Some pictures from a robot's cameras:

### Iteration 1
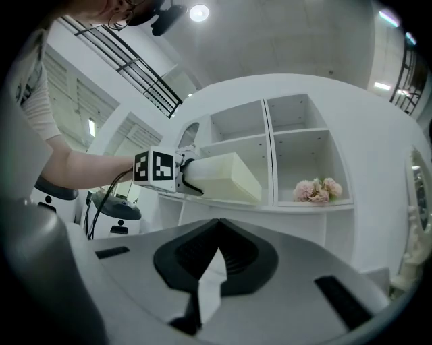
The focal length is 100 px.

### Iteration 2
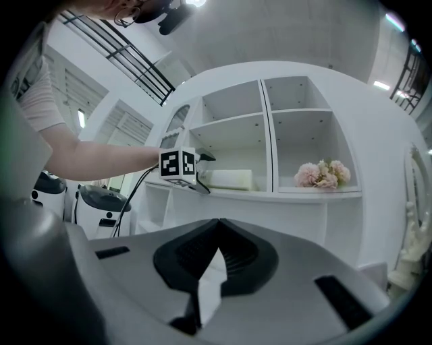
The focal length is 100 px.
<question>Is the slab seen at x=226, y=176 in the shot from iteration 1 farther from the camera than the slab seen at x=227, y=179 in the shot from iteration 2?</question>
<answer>no</answer>
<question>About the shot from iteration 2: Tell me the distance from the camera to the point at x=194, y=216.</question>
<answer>1.9 ft</answer>
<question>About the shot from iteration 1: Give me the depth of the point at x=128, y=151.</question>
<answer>8.4 ft</answer>
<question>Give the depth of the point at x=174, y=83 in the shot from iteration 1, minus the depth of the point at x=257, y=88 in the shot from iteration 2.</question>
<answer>10.2 ft</answer>
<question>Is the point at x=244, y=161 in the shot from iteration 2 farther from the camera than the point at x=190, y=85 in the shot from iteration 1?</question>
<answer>no</answer>
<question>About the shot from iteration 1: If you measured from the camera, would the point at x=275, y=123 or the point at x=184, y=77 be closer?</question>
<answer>the point at x=275, y=123</answer>
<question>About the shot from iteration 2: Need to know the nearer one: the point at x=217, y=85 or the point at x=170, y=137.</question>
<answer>the point at x=170, y=137</answer>
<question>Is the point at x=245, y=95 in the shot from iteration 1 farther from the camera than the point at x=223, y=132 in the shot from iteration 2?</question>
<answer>yes</answer>
